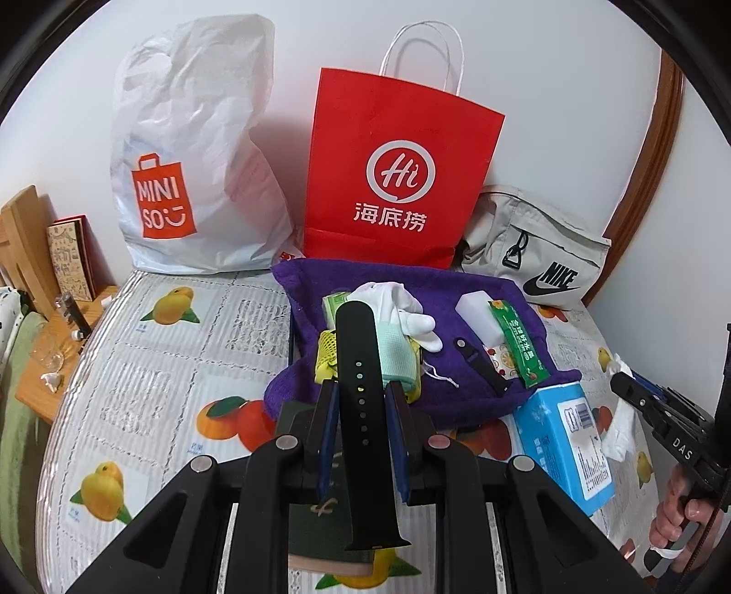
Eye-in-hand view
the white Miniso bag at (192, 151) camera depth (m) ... 0.20
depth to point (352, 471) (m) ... 0.11
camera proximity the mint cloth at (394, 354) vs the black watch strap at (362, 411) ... black watch strap
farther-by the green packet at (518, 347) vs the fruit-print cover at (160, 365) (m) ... 0.07
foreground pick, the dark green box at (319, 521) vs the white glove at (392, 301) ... dark green box
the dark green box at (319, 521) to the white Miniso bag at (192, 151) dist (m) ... 0.32
